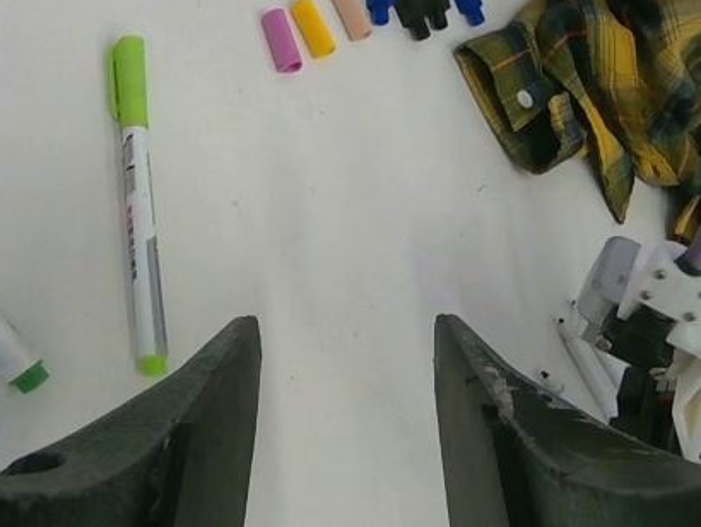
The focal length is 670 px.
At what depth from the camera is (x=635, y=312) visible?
0.699ft

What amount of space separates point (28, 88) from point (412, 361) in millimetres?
209

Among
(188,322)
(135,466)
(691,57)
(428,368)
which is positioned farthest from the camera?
(691,57)

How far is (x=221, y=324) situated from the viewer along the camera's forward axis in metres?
0.28

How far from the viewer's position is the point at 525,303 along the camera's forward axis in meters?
0.40

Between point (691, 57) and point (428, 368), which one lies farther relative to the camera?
point (691, 57)

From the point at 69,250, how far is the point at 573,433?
21.4 cm

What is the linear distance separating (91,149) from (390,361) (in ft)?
0.54

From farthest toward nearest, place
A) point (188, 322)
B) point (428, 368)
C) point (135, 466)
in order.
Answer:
point (428, 368) → point (188, 322) → point (135, 466)

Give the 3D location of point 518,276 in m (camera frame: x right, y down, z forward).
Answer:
(0.100, 0.008, 0.397)

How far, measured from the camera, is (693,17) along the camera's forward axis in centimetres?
41.5

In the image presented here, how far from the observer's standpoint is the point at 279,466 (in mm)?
277

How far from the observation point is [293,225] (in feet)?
1.02

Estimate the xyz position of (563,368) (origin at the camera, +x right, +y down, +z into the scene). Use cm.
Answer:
(12.8, 6.3, 40.1)

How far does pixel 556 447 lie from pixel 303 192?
25.3cm

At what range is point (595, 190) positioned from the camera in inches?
18.62

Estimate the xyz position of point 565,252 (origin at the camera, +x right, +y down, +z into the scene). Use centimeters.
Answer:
(13.9, -0.7, 43.1)

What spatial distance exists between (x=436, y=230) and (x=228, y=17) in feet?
0.51

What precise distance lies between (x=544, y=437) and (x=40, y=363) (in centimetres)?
19.8

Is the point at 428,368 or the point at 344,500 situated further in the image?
the point at 428,368

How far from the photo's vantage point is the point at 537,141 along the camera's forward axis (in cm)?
42.9

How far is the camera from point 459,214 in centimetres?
38.1

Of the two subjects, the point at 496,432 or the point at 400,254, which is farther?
the point at 400,254
